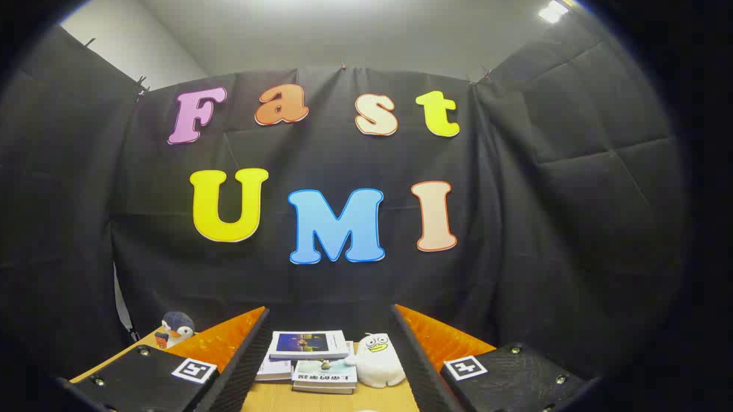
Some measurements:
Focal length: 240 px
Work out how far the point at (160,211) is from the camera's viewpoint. Close to 31.7 in.
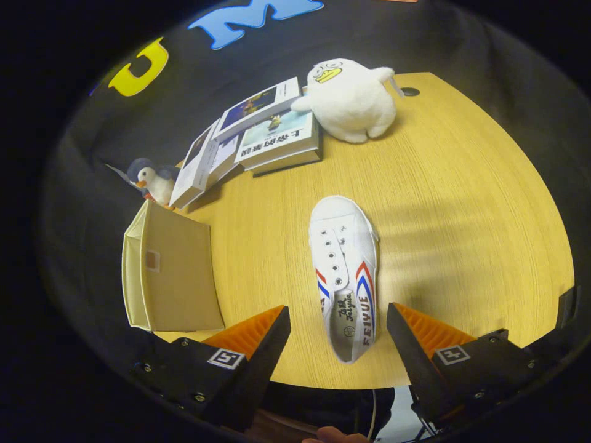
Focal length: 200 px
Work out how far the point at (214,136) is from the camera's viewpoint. Close to 17.4 in.
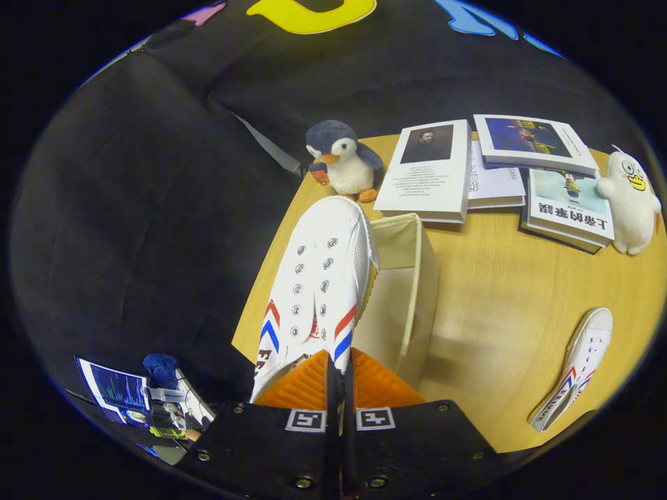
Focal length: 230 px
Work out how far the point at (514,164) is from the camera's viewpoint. Close to 11.1 in.
